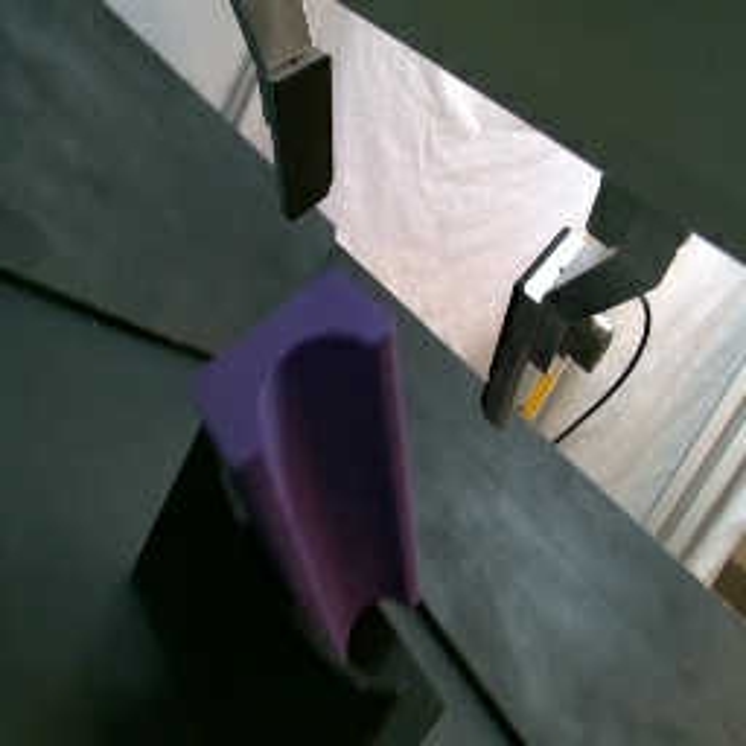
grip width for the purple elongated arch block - 61mm
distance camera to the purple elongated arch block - 160mm
